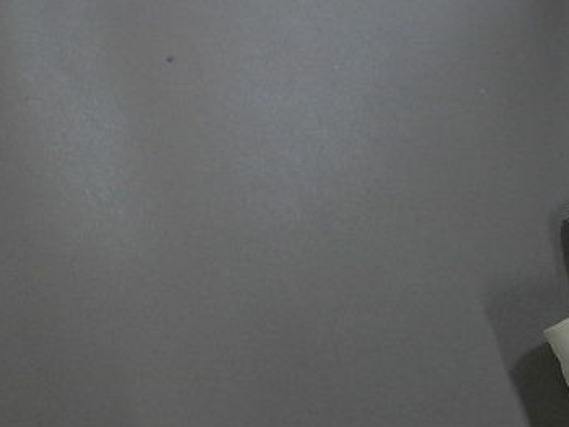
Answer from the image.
lens-to-pixel [480, 224] distance: 31.5 centimeters
pixel [103, 268] camera depth: 26.5 centimeters
estimated 3D distance, pixel [26, 264] to pixel [413, 403]: 14.4 centimeters
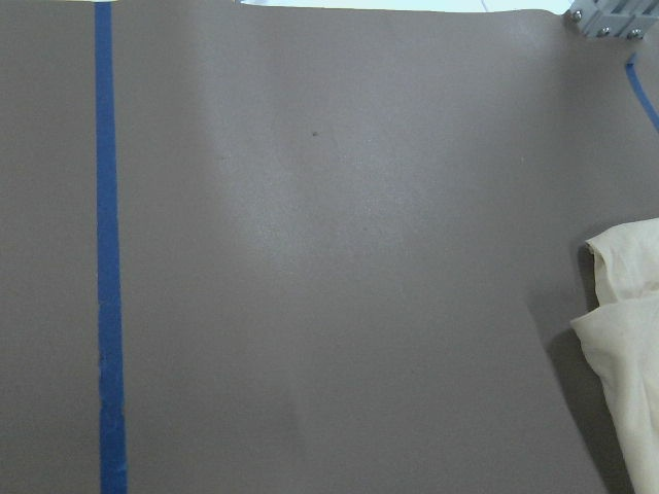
lens-to-pixel [6, 122] distance: 25.8 centimeters
pixel [22, 442] camera depth: 19.5 centimeters
estimated 3D distance, pixel [6, 122] to pixel [271, 200]: 14.8 centimeters
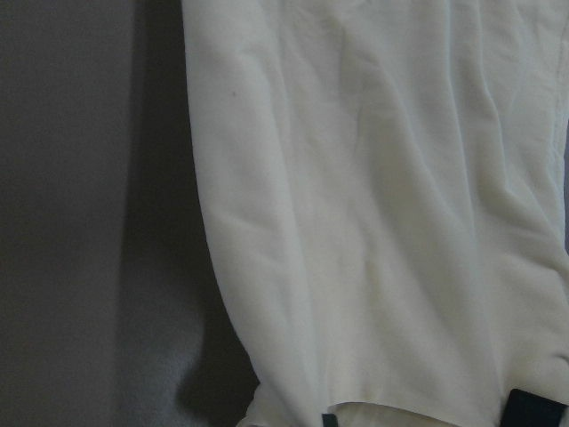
lens-to-pixel [431, 168] distance: 21.7 centimeters
pixel [475, 380] camera depth: 20.1 centimeters
estimated 3D distance, pixel [431, 168] to pixel [430, 317]: 7.6 centimeters
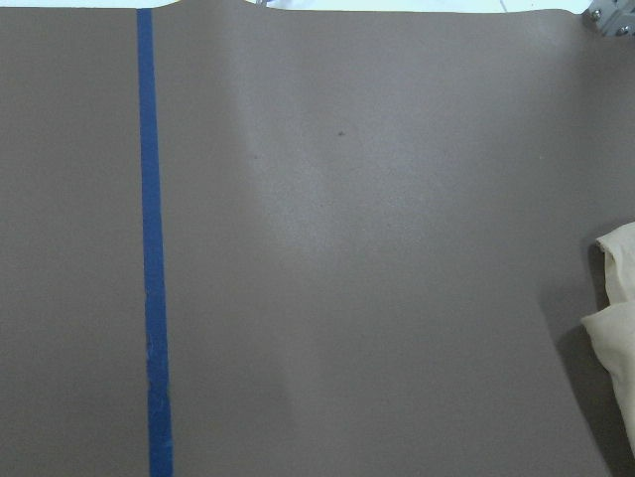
lens-to-pixel [140, 91] distance: 29.2 centimeters
pixel [1, 288] camera depth: 22.9 centimeters
estimated 3D distance, pixel [1, 288] to pixel [164, 47]: 18.2 centimeters
